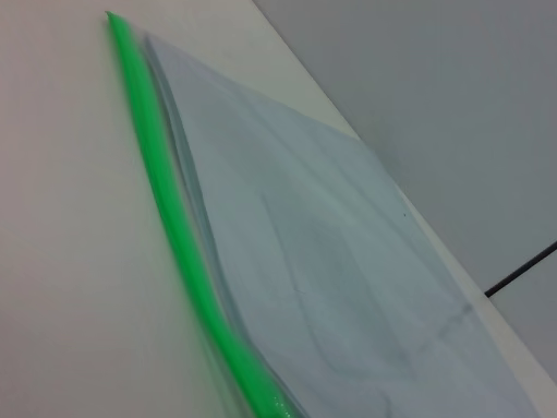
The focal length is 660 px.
Find the bag. Give the pixel, then the depth in cm. It may not be in the frame, in which case answer "absent".
=> 358,270, 35.6 cm
Camera-to-point 499,164 range (cm)? Digits only.
=> 46.8
What distance separates point 388,366 from the camera (cm)? Digits only.
=> 31.2
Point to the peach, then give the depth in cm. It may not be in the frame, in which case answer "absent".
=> absent
